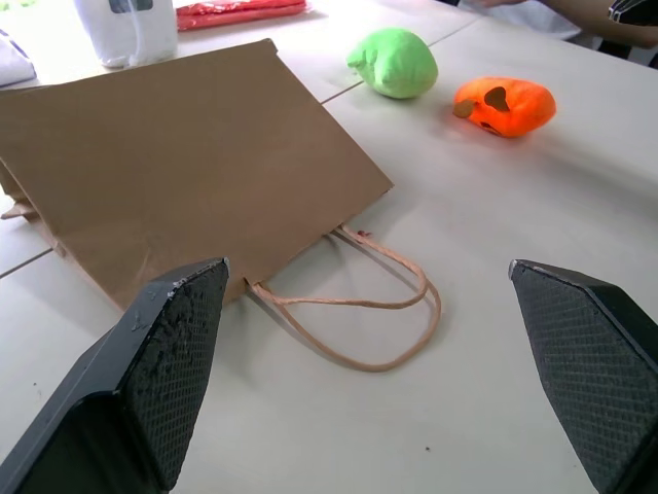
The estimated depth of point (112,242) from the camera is 8.2 inches.
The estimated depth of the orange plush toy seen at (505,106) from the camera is 14.5 inches.
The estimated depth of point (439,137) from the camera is 15.0 inches.
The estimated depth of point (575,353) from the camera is 3.0 inches.
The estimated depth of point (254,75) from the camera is 11.5 inches.
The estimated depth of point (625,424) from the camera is 2.5 inches.
